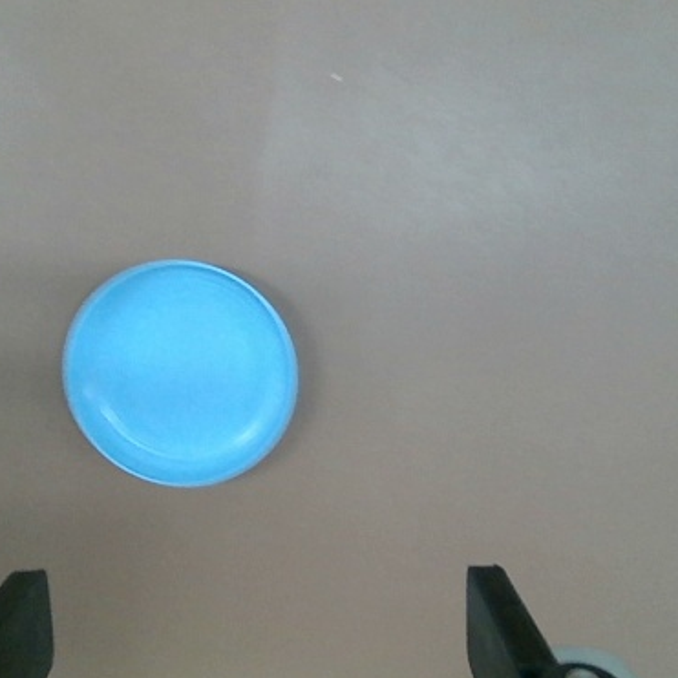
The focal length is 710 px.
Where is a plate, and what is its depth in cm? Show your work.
Pixel: (178, 360)
Edges: (64, 372), (296, 372)
Apparent size = 296 − 64 = 232 px
Real size ≈ 19.9 cm
Depth = focal length × real size / apparent size = 710 × 19.9 / 232 = 60.9 cm
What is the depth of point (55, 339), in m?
0.623
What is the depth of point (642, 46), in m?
0.577
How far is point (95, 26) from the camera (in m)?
0.582
